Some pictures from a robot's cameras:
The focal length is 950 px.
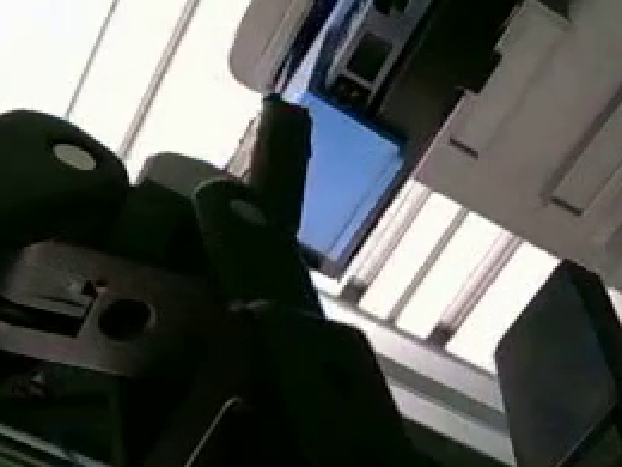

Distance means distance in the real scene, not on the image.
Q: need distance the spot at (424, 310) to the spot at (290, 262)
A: It comes to 264 mm.
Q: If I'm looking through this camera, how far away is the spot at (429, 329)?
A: Roughly 371 mm.
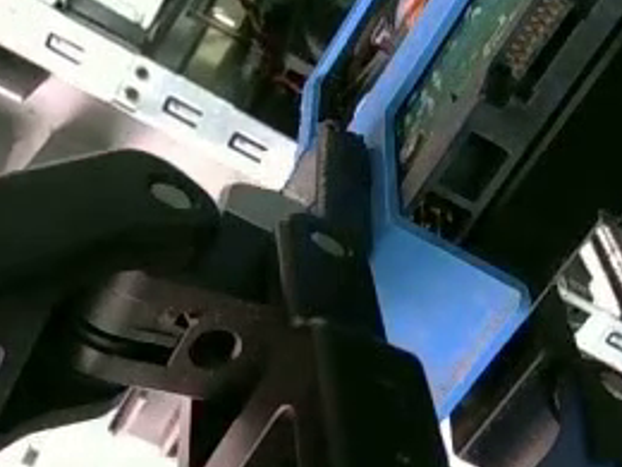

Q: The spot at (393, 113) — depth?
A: I'd estimate 157 mm.
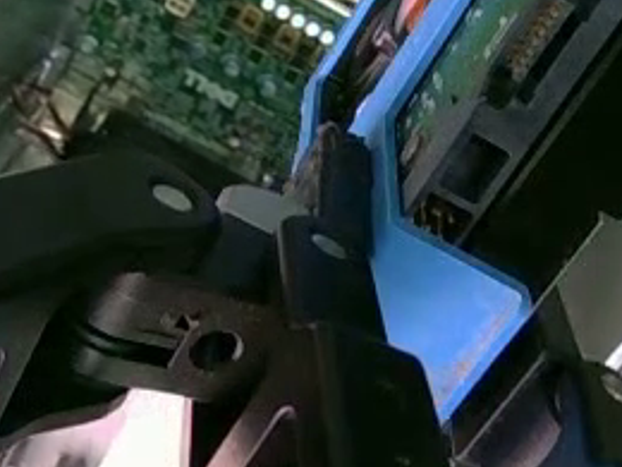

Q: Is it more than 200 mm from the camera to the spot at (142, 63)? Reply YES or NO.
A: YES
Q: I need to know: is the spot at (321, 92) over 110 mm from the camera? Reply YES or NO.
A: YES
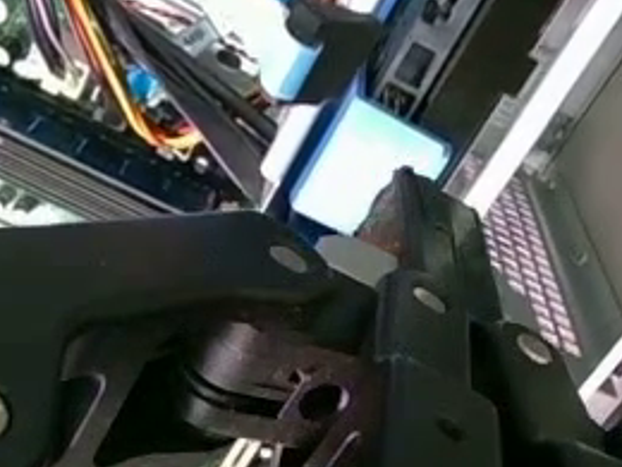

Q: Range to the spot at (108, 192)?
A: Around 325 mm.
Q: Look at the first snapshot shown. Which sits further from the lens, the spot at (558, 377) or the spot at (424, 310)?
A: The spot at (424, 310) is the more distant one.
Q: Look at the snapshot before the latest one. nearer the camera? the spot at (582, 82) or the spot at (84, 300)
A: The spot at (84, 300), I think.
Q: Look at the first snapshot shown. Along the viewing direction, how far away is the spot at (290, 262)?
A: About 108 mm.
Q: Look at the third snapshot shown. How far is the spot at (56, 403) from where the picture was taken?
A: About 100 mm.
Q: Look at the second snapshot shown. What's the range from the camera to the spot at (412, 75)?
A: Roughly 156 mm from the viewpoint.
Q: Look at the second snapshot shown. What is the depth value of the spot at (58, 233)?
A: Maybe 95 mm.
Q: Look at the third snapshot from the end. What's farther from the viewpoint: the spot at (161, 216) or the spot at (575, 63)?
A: The spot at (575, 63) is further away.
